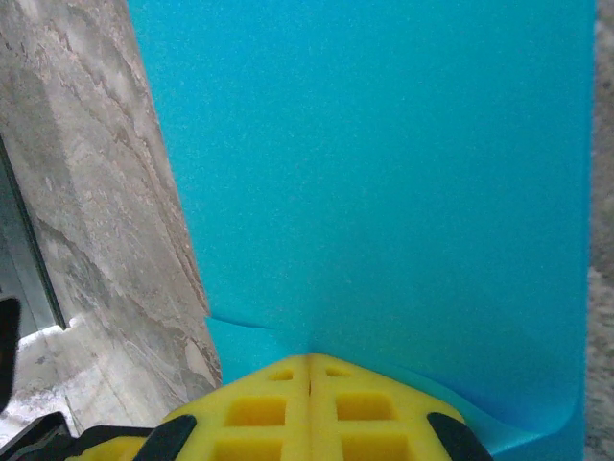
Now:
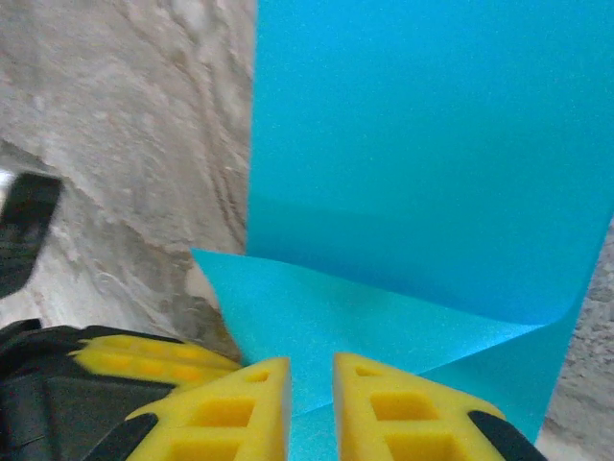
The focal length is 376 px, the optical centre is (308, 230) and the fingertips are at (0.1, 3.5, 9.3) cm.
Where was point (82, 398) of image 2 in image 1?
out of view
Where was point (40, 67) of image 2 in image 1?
[41, 152]
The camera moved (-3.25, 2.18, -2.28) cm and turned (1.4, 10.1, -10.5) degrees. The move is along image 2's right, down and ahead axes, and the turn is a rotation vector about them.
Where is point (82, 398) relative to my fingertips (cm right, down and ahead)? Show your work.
Same point in image 1: out of view, so can't triangulate
Depth ≈ 10.8 cm
Right of the camera = (x − centre x) × depth ÷ focal length = (82 − 308) × 10.8 ÷ 376 = -6.5 cm
Down from the camera = (y − centre y) × depth ÷ focal length = (398 − 230) × 10.8 ÷ 376 = 4.8 cm
From the fingertips = (right, down, depth) − fingertips = (-6.5, 4.8, 10.8) − (0.1, 3.5, 9.3) = (-6.6, 1.3, 1.5) cm
Between the fingers? no
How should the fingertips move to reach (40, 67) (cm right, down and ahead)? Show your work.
Same point in image 1: (41, 152)
Lens distortion: small
With the camera's turn undone = (41, 152) rotated by (-1.4, -10.1, 10.5) degrees = (-49, 89)
Parallax in x = -49 − 40 = -89 px
Pixels from centre = -49 − 308 = -357 px
Depth = (focal length × move right − pixels from centre × move ahead) ÷ parallax = (376 × (-3.25) − (-357) × (-2.28)) ÷ (-89) = (-1222 − 813.96) ÷ (-89) = -2035.96 ÷ (-89) = 22.9 cm
Right of the camera ≈ -16.5 cm
Down from the camera ≈ -10.0 cm
From the fingertips = (right, down, depth) − fingertips = (-16.5, -10.0, 22.9) − (0.1, 3.5, 9.3) = (-16.6, -13.5, 13.6) cm
Between the fingers? no
